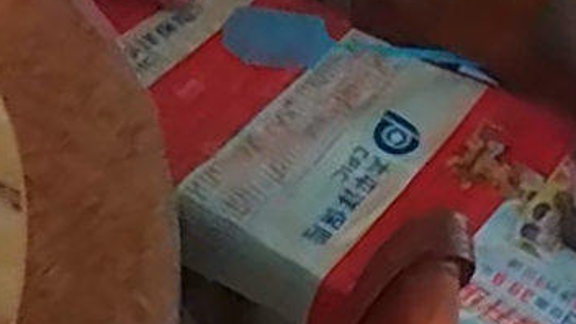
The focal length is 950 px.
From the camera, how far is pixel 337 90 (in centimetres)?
139.0

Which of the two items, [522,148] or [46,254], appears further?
[522,148]

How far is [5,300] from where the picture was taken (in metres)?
0.781

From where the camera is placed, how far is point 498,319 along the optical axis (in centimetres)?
113.4

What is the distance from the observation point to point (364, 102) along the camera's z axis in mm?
1371

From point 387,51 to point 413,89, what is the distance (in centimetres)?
10.4

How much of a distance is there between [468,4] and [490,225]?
36.8cm

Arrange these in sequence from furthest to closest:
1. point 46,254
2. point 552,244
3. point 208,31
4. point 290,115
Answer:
point 208,31
point 290,115
point 552,244
point 46,254

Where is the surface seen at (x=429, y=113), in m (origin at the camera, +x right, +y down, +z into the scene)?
(0.201, -0.068, 1.359)

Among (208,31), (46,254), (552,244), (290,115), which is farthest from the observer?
(208,31)

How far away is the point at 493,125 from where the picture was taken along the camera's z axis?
4.418 ft

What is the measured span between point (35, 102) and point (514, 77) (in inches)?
29.70

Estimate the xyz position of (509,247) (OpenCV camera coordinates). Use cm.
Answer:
(28.0, 10.9, 120.5)

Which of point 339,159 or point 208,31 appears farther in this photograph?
point 208,31

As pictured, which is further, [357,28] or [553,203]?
[357,28]

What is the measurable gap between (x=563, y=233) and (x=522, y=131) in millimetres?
176

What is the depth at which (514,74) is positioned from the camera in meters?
1.394

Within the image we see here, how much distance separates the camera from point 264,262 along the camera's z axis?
1230mm

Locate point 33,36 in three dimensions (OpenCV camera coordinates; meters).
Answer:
(-0.257, -0.126, 0.961)

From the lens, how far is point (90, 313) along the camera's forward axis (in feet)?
2.544

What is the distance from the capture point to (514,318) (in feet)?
3.733

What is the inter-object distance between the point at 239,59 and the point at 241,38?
0.045 metres

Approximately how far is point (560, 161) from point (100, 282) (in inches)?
29.52
